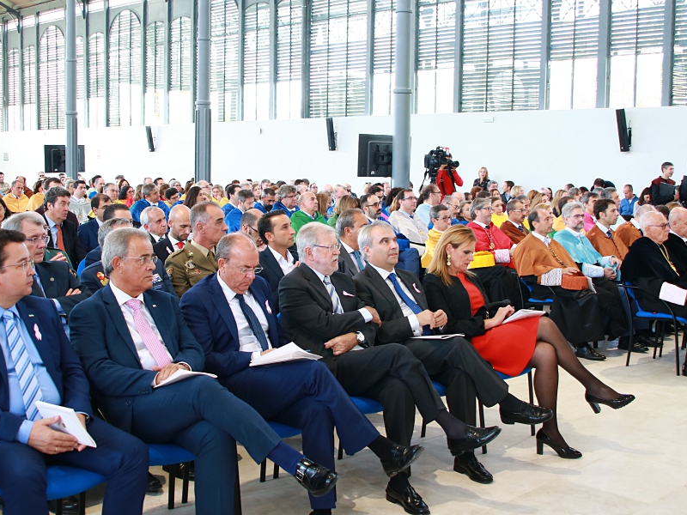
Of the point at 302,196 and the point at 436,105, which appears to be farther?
the point at 436,105

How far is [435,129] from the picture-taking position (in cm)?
1627

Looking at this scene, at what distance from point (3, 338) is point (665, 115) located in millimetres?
12739

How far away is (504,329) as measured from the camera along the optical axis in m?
4.17

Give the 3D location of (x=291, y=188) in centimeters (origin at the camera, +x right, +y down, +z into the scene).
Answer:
(-60, -80, 886)

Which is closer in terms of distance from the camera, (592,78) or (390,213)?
(390,213)

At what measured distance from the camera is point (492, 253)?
689 centimetres

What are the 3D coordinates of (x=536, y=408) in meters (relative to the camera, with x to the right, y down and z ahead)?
(0.95, 0.75, 3.84)

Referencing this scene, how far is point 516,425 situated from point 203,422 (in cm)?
239

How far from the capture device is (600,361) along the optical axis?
20.5ft

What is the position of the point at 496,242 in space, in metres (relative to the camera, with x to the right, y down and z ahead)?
(1.45, -0.14, 7.31)

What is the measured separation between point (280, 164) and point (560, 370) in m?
13.6

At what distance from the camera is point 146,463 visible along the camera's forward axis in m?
2.67

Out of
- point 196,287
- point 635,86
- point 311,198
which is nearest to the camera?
point 196,287

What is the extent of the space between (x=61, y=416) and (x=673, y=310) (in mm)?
4732

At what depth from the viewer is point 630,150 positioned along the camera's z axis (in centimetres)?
1359

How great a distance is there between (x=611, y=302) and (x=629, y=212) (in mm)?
6762

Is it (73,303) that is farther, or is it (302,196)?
(302,196)

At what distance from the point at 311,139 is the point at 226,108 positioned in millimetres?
3668

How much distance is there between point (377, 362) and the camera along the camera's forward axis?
3.49 m

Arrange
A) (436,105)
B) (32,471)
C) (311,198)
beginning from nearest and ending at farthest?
(32,471), (311,198), (436,105)

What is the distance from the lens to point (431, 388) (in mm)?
3498

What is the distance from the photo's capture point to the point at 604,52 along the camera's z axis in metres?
14.3
